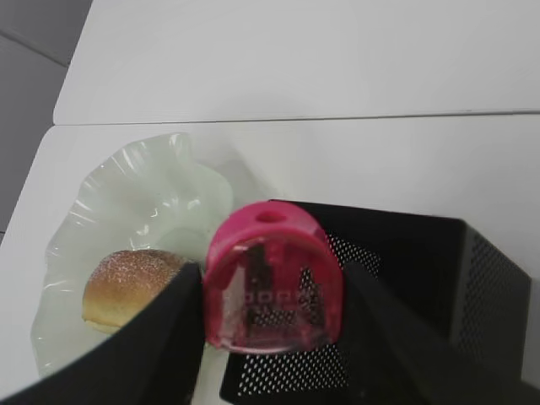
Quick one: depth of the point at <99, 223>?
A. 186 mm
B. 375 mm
B.
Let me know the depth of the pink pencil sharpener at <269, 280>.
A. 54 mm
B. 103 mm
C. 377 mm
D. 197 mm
B.
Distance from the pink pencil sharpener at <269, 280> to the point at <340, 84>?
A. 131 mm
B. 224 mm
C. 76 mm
B.
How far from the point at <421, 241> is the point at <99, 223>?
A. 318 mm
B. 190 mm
A.
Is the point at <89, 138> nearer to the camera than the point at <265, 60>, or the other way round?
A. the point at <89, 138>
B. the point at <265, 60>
B.
